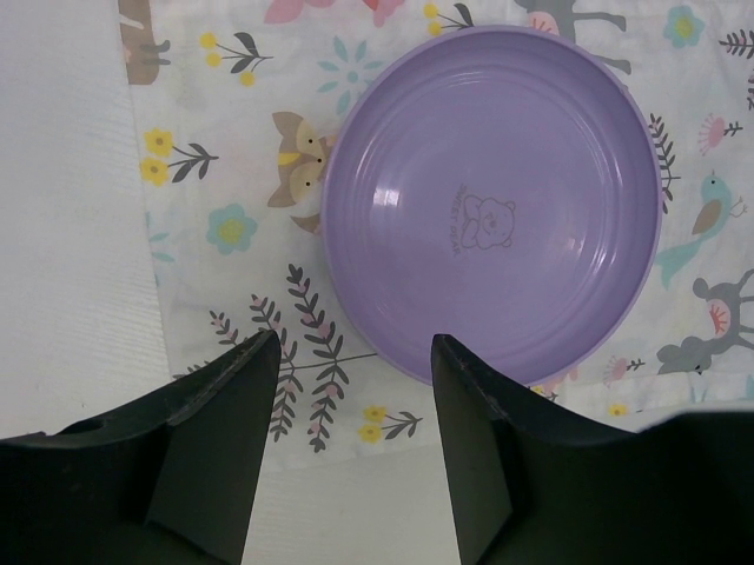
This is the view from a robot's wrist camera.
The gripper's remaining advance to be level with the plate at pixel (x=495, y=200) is 12.9 centimeters.
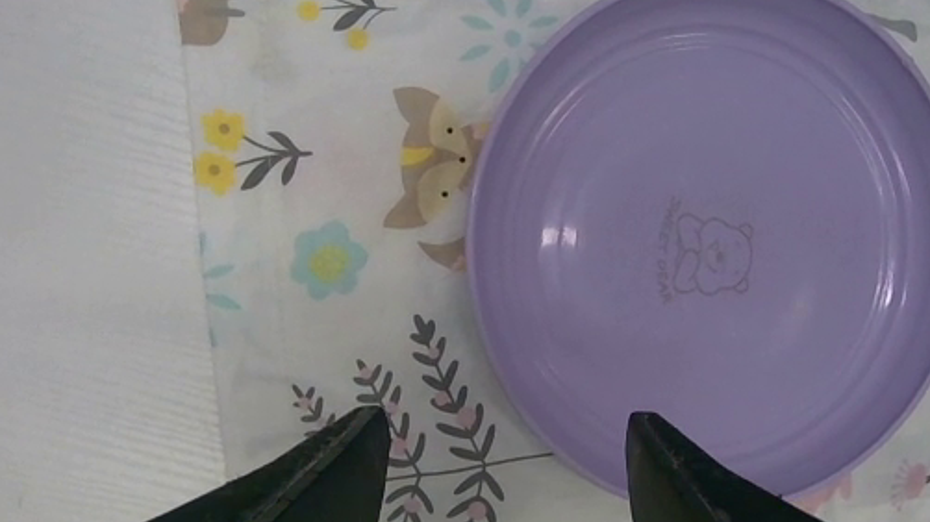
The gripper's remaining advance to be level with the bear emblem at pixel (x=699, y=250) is 12.5 centimeters.
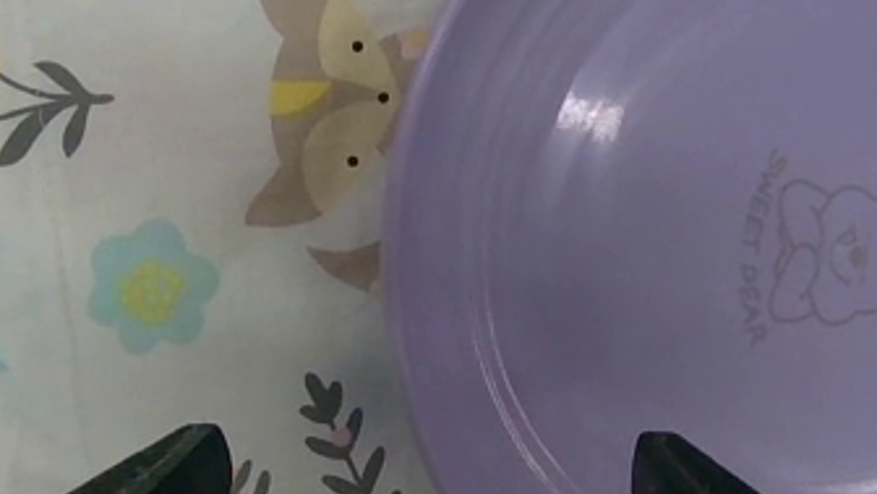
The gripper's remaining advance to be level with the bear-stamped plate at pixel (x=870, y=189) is 8.0 centimeters.
